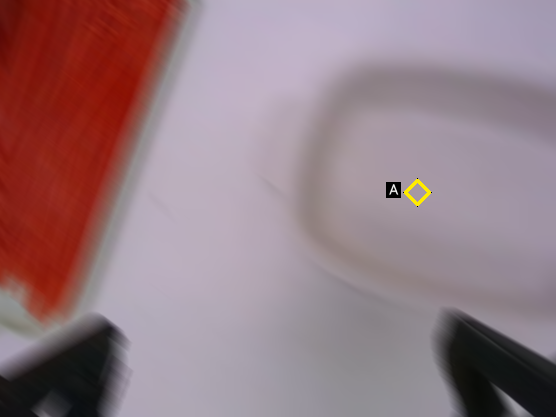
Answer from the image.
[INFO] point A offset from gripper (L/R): right 9 centimetres
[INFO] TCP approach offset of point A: 14 centimetres
